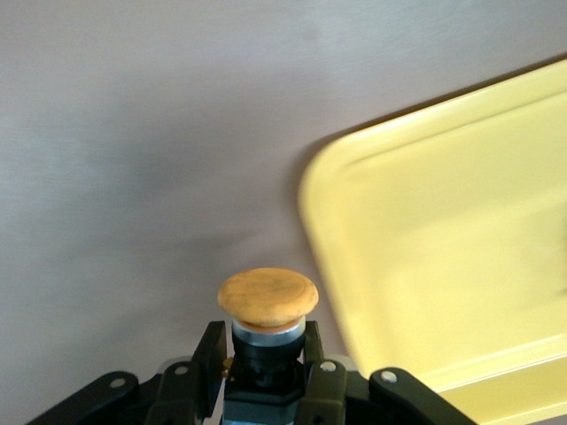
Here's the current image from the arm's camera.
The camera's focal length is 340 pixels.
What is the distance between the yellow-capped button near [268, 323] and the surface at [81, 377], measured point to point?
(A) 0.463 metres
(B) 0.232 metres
B
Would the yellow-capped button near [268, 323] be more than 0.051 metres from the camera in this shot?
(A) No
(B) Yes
B
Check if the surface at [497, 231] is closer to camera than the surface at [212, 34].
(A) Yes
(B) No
B
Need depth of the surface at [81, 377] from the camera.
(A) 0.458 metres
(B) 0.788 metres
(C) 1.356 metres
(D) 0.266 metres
D
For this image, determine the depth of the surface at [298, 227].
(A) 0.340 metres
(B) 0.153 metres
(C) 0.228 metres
C
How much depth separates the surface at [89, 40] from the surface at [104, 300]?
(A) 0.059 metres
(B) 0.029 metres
A
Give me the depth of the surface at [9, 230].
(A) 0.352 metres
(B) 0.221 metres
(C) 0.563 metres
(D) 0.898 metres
B
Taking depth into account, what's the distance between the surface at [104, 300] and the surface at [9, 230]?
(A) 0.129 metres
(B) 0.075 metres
B
